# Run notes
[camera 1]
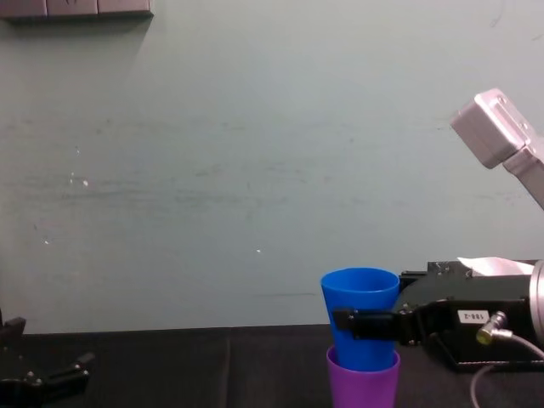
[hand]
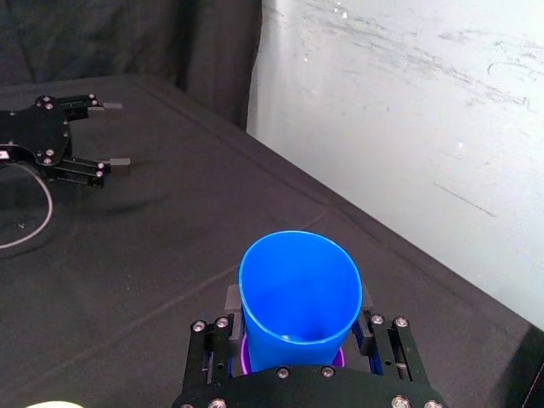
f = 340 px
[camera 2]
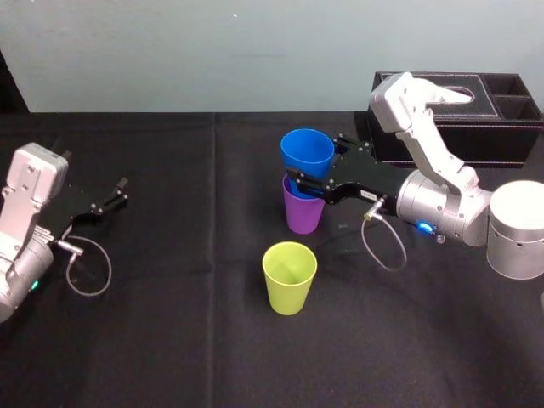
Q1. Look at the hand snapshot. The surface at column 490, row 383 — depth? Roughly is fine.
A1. around 29 cm

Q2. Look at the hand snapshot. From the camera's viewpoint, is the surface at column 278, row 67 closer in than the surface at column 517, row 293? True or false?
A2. false

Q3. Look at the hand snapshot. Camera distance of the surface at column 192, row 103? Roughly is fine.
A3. around 67 cm

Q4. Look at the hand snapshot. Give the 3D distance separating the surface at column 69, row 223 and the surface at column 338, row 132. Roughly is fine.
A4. around 60 cm

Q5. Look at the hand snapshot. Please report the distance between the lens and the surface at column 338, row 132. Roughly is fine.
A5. around 79 cm

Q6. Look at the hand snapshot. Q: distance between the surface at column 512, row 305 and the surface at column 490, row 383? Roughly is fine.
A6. around 40 cm

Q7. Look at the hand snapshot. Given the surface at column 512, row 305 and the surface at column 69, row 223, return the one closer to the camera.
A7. the surface at column 69, row 223

